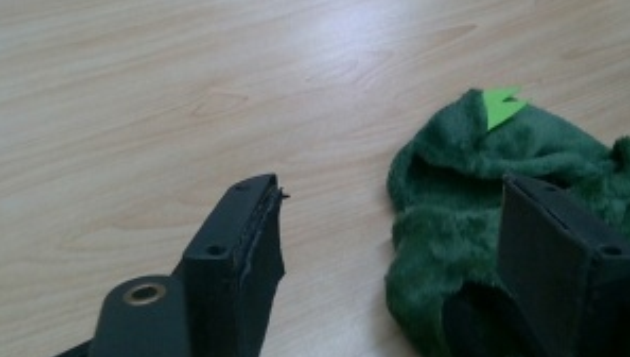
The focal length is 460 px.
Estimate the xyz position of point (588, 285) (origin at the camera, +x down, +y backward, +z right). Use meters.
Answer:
(0.017, -0.068, 0.042)

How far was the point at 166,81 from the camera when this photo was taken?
26.7cm

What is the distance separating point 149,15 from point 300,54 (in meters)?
0.103

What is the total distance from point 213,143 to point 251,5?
0.406ft

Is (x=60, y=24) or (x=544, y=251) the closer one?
(x=544, y=251)

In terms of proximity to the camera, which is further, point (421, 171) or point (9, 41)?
point (9, 41)

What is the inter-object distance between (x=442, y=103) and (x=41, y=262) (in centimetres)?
21.7

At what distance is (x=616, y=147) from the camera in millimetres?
222

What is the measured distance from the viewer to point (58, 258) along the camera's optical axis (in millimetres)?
201

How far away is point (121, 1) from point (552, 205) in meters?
0.310

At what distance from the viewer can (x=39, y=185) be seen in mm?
222

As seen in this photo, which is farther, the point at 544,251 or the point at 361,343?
the point at 361,343

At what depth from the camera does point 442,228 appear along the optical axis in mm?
191

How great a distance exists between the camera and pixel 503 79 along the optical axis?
0.929 feet

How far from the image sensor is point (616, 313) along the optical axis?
0.222ft

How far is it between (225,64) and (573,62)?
22.6 cm

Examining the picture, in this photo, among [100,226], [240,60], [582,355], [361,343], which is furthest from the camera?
[240,60]

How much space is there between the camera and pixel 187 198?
22.1cm

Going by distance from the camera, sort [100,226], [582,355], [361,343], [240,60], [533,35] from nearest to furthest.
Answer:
[582,355]
[361,343]
[100,226]
[240,60]
[533,35]

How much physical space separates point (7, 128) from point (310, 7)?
0.636 feet

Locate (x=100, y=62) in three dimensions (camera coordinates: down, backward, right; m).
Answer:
(-0.067, -0.274, -0.124)

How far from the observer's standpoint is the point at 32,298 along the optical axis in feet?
0.625

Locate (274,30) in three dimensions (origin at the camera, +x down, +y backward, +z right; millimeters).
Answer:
(-95, -300, -26)
